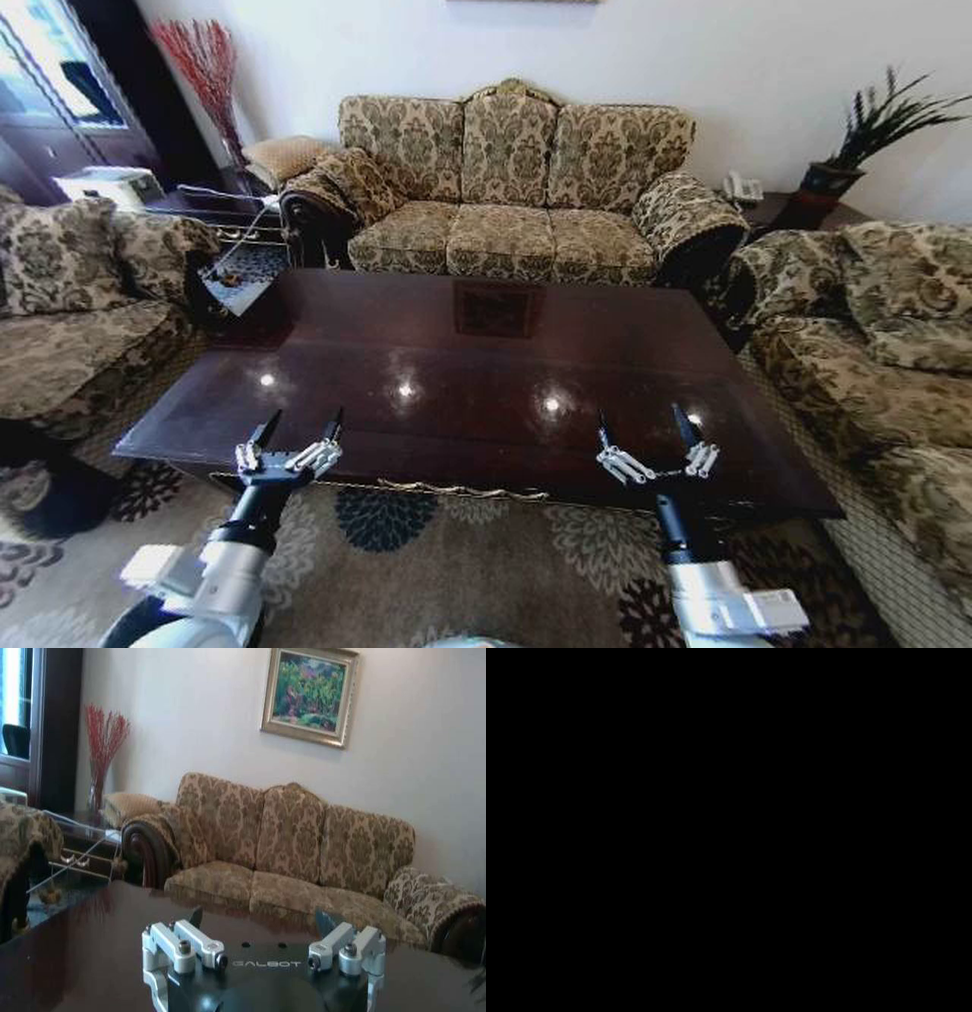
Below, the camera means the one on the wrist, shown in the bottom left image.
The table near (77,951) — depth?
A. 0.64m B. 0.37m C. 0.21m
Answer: A
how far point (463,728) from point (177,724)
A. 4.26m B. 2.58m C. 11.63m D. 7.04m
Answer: B
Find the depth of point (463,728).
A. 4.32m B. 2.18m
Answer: B
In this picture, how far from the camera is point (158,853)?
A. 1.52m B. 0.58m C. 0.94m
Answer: A
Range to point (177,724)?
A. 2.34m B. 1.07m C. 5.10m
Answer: A
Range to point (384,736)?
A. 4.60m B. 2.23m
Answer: B
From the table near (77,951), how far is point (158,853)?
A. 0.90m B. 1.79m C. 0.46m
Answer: A
